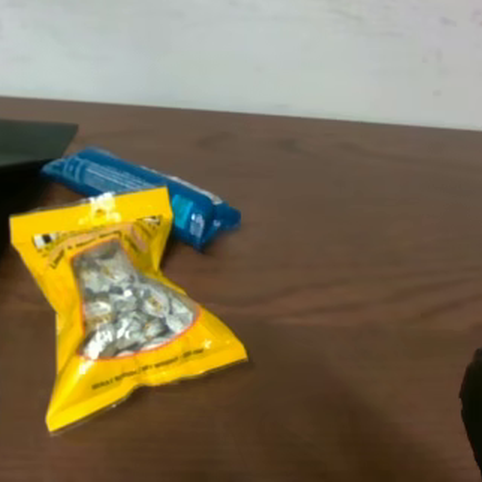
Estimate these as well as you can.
1. In this image, how far are the gripper's fingertips from the yellow bag @ (141, 339)?
7.2in.
2. Is the dark blue snack packet @ (95, 172) on the gripper's line, within 2in? (yes/no)
No.
3. Teleop check — nudging the hand 27in forward, would it still be short of the dark blue snack packet @ (95, 172)? (yes/no)
No.
